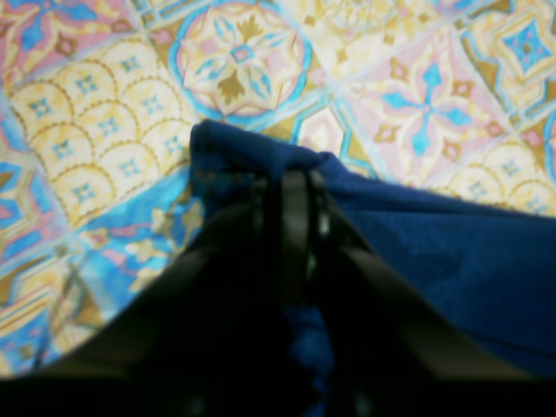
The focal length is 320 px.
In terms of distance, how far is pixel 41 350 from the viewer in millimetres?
167

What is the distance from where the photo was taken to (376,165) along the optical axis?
0.191m

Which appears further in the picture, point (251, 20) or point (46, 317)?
point (251, 20)

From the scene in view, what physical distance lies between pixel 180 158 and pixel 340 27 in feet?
0.436

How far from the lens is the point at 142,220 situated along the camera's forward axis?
7.06 inches

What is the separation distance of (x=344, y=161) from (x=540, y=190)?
127mm

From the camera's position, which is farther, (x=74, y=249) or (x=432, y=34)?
(x=432, y=34)

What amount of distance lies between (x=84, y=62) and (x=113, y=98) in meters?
0.029

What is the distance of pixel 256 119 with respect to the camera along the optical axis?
19.2cm

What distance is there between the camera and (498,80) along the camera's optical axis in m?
0.204

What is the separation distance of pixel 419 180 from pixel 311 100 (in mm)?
83

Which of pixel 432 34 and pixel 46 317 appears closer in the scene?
pixel 46 317

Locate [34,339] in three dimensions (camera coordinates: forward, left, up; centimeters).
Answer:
(16.8, 12.9, -6.9)

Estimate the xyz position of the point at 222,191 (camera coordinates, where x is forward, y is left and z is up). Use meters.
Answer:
(0.176, 0.030, 0.009)

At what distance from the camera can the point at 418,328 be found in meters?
0.057

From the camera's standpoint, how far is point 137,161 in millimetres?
184

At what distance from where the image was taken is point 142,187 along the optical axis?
7.17 inches

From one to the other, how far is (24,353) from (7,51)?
0.570ft

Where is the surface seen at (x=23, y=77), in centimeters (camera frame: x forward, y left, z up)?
(18.8, 15.0, 7.7)

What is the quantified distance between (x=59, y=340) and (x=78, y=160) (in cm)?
9.8

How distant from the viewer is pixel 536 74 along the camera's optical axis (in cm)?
20.6
